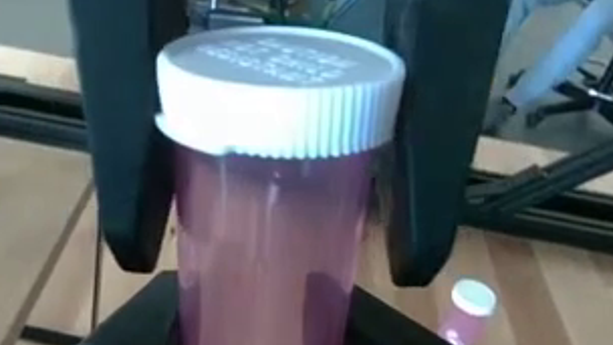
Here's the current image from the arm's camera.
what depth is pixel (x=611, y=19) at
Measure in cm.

261.1 centimetres

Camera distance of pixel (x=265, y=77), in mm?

71 millimetres

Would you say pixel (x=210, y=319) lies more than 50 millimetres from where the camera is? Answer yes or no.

yes

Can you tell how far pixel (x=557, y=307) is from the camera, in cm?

55.0 centimetres

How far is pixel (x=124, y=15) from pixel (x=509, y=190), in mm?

564 millimetres

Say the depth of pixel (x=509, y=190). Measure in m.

0.611 metres

